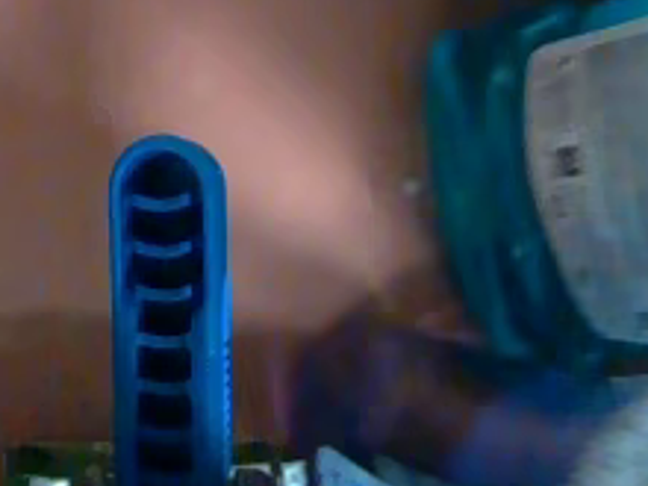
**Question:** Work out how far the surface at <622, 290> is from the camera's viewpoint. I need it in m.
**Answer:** roughly 0.183 meters

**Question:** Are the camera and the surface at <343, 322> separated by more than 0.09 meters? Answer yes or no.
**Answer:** yes

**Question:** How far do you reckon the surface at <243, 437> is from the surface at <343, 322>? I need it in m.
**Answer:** roughly 0.034 meters

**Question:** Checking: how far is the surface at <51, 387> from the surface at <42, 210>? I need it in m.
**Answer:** roughly 0.036 meters

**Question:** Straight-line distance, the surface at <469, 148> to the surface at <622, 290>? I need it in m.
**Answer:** roughly 0.047 meters

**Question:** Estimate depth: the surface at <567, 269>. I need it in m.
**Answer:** roughly 0.193 meters

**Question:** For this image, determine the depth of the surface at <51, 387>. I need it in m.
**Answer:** roughly 0.193 meters

